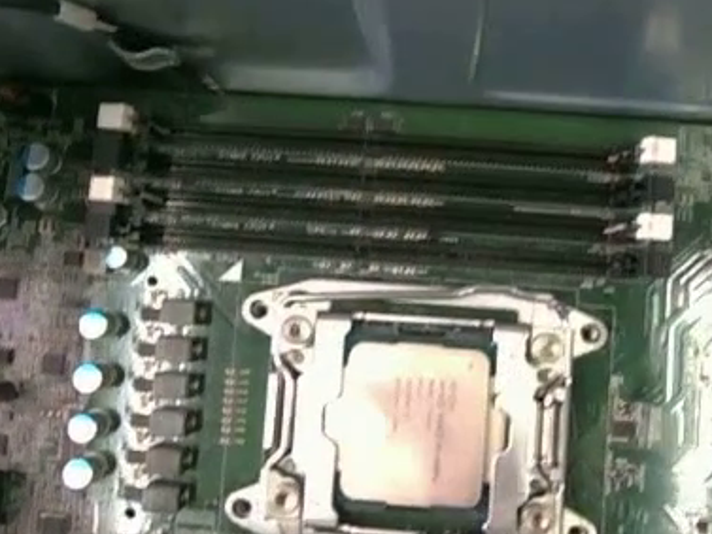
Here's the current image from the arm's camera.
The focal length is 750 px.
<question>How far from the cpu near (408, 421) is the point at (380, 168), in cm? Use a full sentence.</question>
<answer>A string stretched from the point at (380, 168) to the cpu near (408, 421) would measure 7.2 centimetres.</answer>
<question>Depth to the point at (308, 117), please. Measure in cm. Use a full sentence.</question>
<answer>In this image, the depth of the point at (308, 117) is roughly 22.0 centimetres.</answer>
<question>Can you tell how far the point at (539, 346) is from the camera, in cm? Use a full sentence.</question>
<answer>Seen from the camera, the point at (539, 346) lies at a depth of 20.3 centimetres.</answer>
